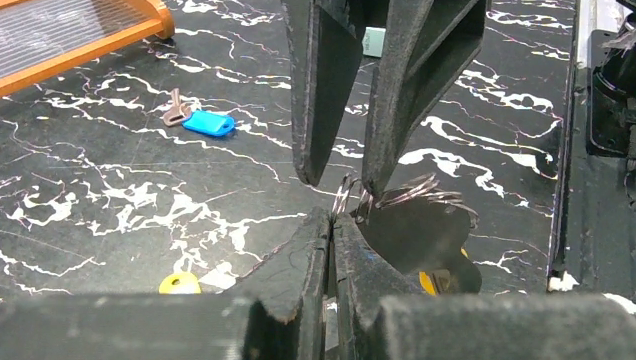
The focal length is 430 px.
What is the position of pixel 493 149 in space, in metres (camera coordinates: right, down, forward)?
(0.140, -0.024, 0.336)

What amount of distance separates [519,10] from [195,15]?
1.244 feet

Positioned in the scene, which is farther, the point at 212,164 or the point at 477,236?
the point at 212,164

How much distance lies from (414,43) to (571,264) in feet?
0.725

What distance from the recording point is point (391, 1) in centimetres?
11.8

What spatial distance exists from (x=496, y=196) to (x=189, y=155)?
232 mm

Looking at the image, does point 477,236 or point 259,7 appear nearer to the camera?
point 477,236

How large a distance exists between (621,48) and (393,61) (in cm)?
32.8

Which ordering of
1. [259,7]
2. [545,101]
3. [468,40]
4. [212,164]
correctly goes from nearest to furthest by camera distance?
1. [468,40]
2. [212,164]
3. [545,101]
4. [259,7]

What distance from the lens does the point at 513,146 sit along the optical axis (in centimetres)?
33.7

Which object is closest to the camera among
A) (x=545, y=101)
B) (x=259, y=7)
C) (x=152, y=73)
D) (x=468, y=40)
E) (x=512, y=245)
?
(x=468, y=40)

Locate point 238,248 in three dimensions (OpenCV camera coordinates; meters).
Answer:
(-0.050, 0.044, 0.281)

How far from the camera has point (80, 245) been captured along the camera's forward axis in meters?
0.287

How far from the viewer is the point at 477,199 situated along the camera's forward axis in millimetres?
302

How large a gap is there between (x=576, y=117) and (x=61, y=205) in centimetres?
41.3

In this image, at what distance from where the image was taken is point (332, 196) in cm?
30.9

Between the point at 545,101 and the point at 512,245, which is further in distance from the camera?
the point at 545,101

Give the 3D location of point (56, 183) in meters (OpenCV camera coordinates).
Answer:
(-0.192, 0.002, 0.325)

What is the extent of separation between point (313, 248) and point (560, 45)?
0.448 m

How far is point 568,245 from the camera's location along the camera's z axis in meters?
0.277

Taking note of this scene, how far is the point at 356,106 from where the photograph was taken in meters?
0.376

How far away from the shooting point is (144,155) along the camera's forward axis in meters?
0.342

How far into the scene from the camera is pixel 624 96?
355 mm
